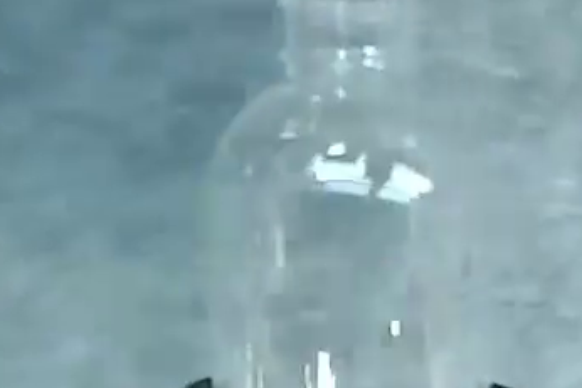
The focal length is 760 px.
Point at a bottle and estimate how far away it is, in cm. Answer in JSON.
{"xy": [350, 182], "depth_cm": 14.2}
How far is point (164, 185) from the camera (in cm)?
15.2
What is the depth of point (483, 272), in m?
0.16
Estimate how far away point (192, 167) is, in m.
0.15
